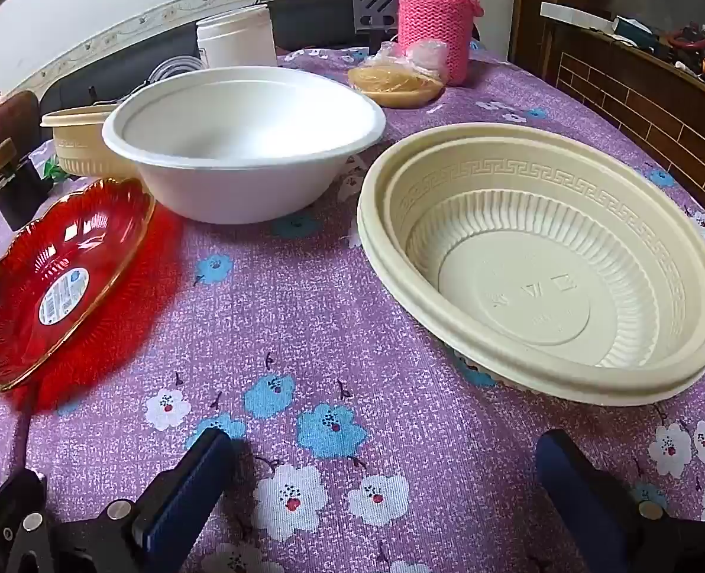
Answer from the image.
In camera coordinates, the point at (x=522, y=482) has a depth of nine centimetres.
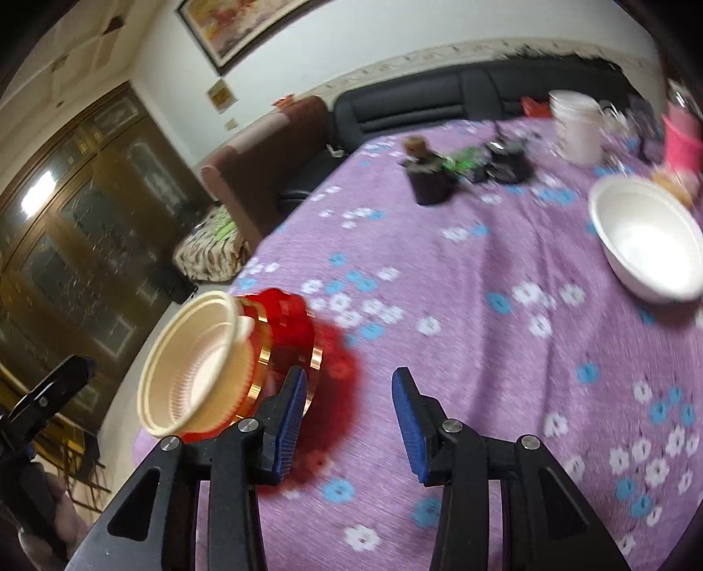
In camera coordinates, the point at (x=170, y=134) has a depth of two hundred twenty-one centimetres.
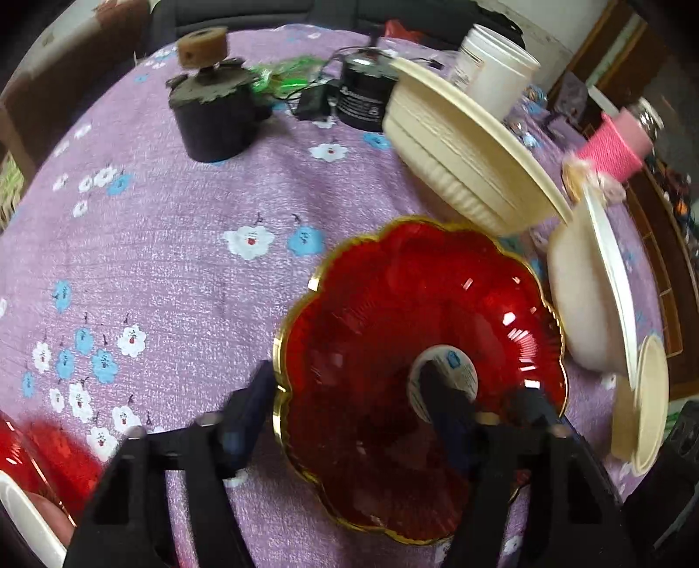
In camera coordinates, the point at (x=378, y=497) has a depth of ten centimetres.
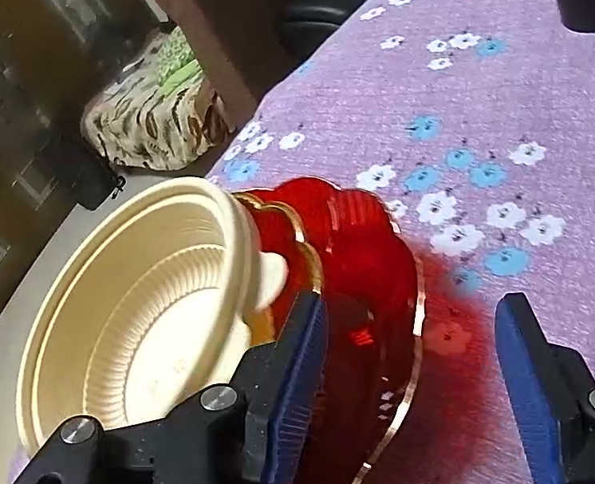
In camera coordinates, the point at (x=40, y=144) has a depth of two hundred seventy-four centimetres.
